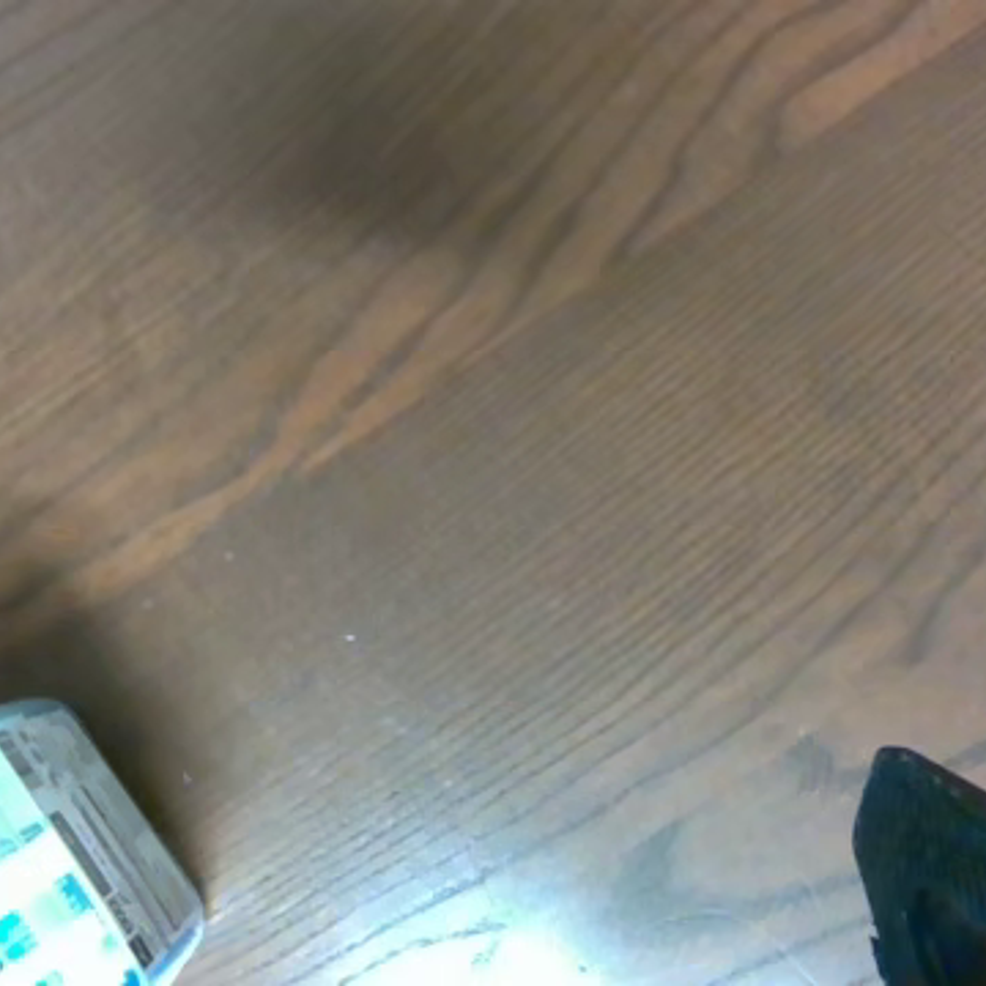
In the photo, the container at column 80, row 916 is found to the left of the gripper.
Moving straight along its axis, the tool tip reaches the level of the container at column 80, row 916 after 122 millimeters.
